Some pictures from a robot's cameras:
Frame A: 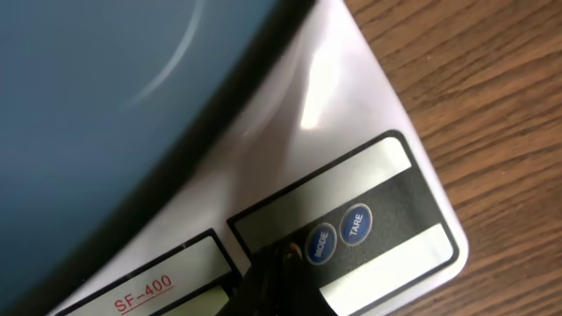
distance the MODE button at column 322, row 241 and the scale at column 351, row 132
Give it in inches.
approximately 1.6 in
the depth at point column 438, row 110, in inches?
approximately 4.7 in
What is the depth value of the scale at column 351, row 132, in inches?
approximately 3.9 in
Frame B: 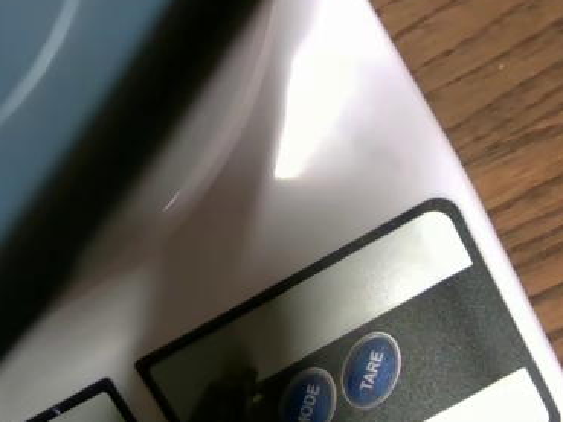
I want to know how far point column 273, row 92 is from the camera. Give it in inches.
approximately 3.7 in
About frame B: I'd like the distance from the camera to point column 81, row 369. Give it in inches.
approximately 3.6 in
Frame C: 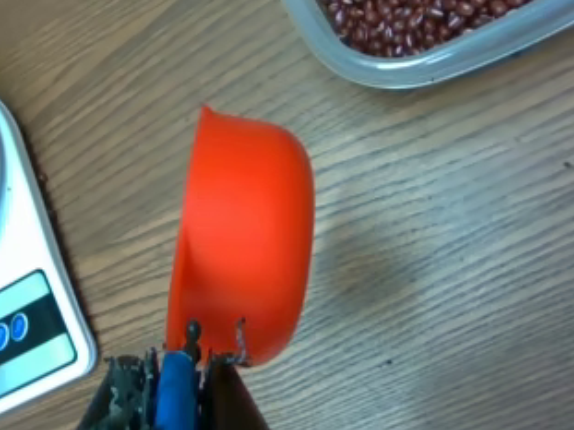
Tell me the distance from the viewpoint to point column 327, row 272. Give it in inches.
approximately 12.1 in
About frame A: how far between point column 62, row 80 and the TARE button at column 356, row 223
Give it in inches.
approximately 4.8 in
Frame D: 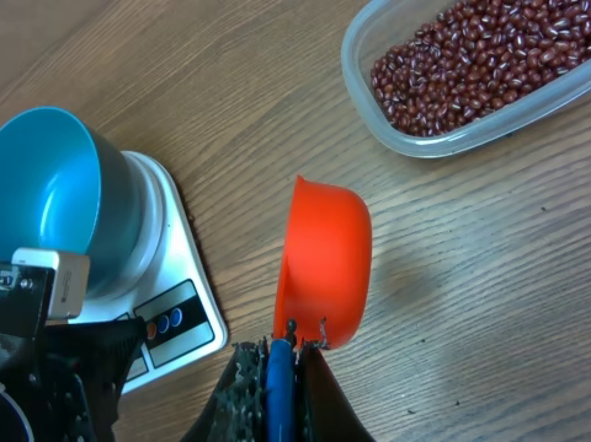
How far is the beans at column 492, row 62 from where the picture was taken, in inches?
approximately 9.7 in
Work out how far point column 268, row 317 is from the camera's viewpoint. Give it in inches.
approximately 12.9 in
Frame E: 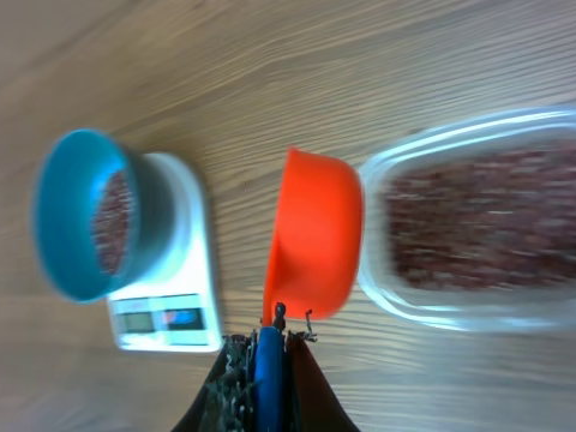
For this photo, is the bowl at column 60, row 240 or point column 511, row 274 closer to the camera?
point column 511, row 274
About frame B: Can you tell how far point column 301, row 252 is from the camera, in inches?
approximately 3.7 in
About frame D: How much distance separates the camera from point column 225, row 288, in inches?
approximately 13.6 in
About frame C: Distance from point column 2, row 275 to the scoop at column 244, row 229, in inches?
approximately 10.2 in
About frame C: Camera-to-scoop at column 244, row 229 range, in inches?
approximately 4.8 in
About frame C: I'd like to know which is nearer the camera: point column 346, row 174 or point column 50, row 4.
point column 346, row 174
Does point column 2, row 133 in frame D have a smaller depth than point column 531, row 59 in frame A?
no
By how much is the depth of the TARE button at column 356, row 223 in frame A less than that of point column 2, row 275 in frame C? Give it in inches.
8.9 in
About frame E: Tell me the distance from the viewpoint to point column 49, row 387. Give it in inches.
approximately 22.2 in
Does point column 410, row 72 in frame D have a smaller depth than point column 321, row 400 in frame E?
no
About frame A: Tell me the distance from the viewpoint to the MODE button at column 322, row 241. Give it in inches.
approximately 4.0 in
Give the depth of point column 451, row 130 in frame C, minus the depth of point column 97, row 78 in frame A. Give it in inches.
7.6 in
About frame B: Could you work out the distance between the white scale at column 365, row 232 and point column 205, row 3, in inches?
approximately 2.2 in
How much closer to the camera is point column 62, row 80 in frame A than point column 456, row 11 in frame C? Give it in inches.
6.0 in
